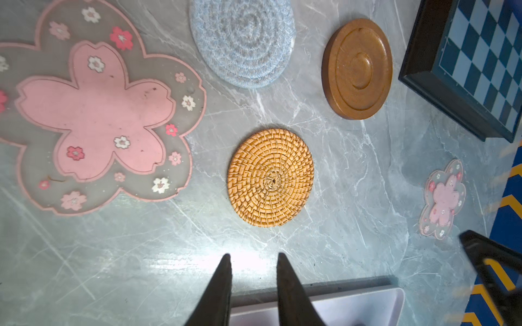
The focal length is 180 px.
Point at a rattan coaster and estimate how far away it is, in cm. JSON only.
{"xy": [270, 170], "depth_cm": 20.4}
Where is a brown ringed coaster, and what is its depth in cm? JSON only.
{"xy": [357, 69], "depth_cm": 22.7}
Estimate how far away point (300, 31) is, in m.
0.198
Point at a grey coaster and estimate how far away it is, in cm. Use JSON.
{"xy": [243, 32], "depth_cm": 17.0}
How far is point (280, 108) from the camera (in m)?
0.202
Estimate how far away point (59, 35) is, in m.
0.130
